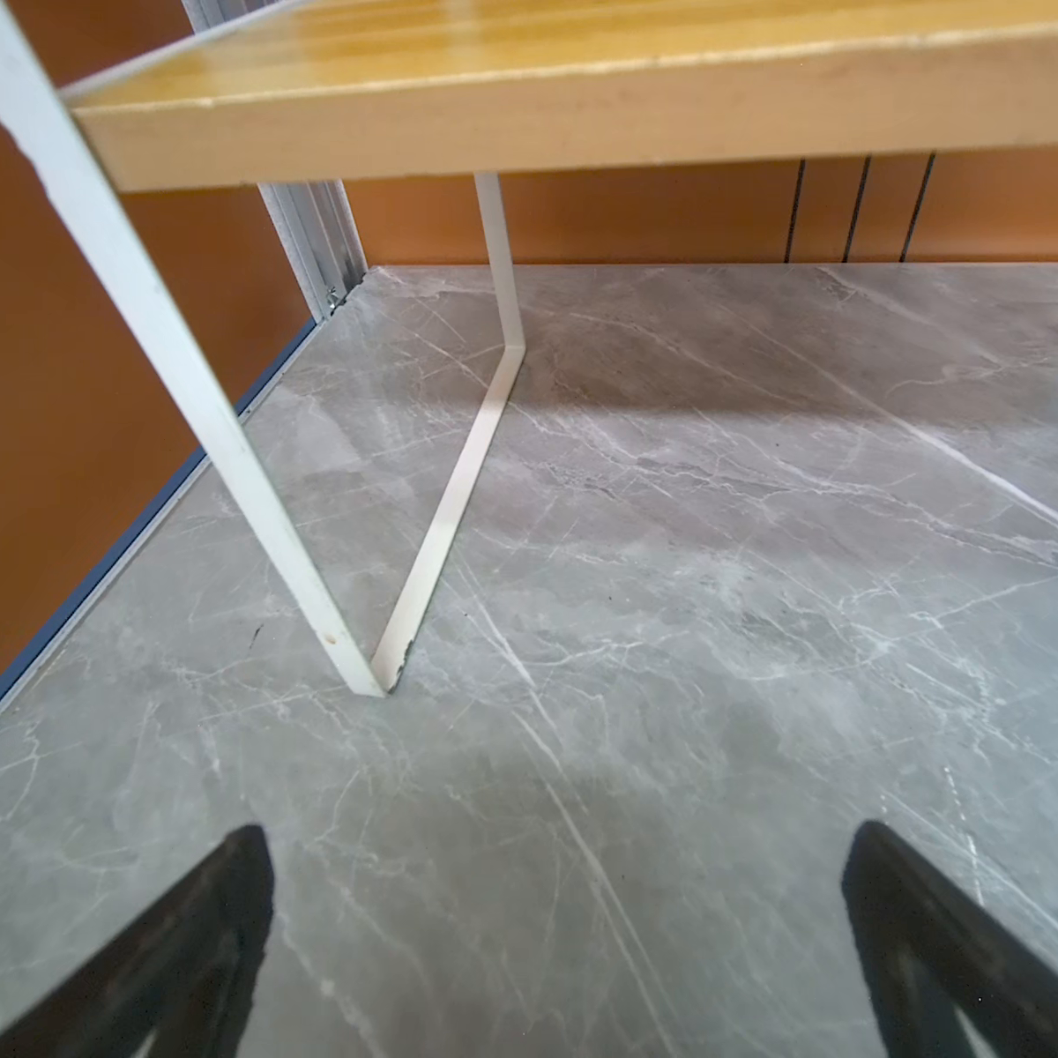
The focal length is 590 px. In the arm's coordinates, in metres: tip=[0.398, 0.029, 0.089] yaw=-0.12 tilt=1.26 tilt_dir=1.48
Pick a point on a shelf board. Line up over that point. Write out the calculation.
Shelf board: at (322, 90)
Going straight down, the gripper lands at: (584, 971)
Gap right in the picture ≈ -0.025 m
Gap up in the picture ≈ 0.067 m
Picture right, in the arm's axes = (cos(yaw), sin(yaw)) = (cos(-0.12), sin(-0.12)) = (0.993, -0.120)
Picture up, in the arm's axes = (-sin(yaw), cos(yaw)) = (0.120, 0.993)
Move = gap right * picture right + gap up * picture up = -0.025 * (0.993, -0.120) + 0.067 * (0.120, 0.993) = (-0.017, 0.070) m
New position = tip + move = (0.398, 0.029) + (-0.017, 0.070) = (0.381, 0.099) m
Length of the move = sqrt((-0.017)^2 + 0.070^2) = 0.072 m
Lined up to begin with (within 0.02 m)? 0.072 >= 0.02, so no
